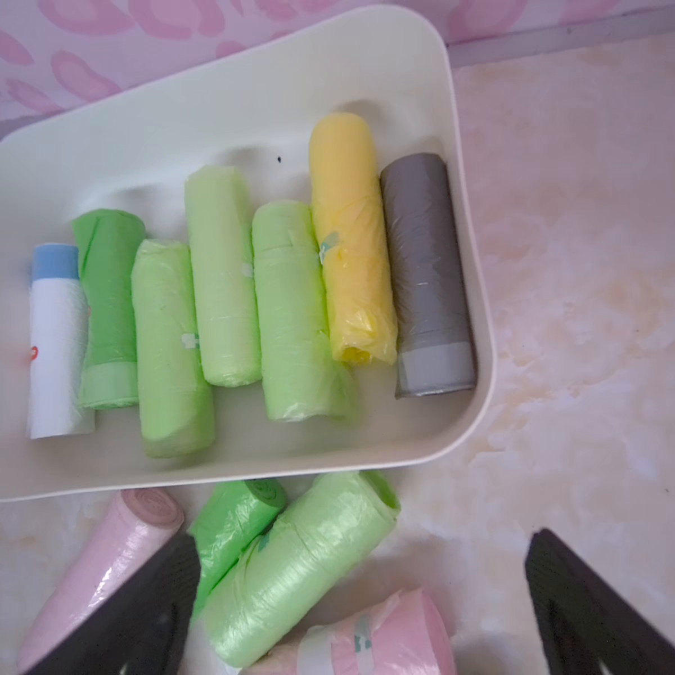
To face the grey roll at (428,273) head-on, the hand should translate 4.5cm right and 1.6cm up.
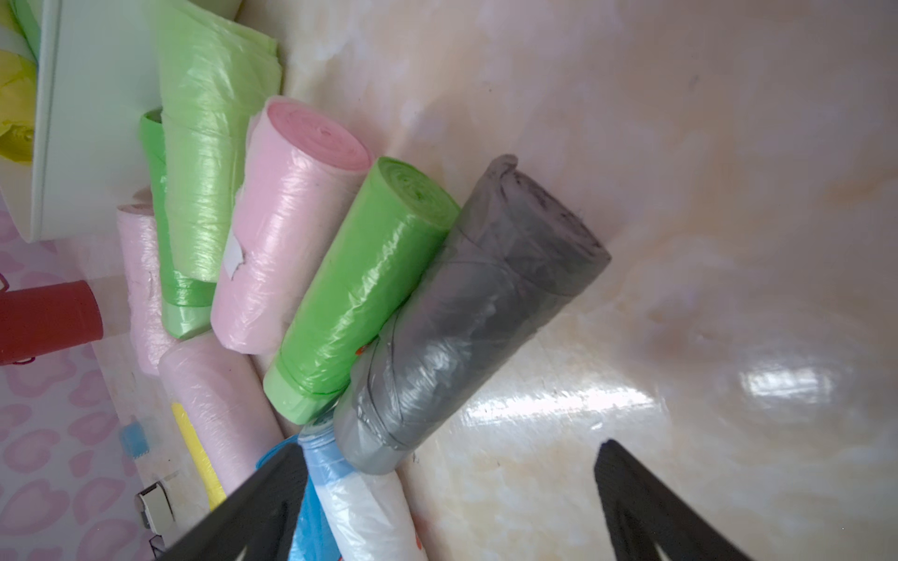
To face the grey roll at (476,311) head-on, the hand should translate 1.0cm right and 3.1cm up.
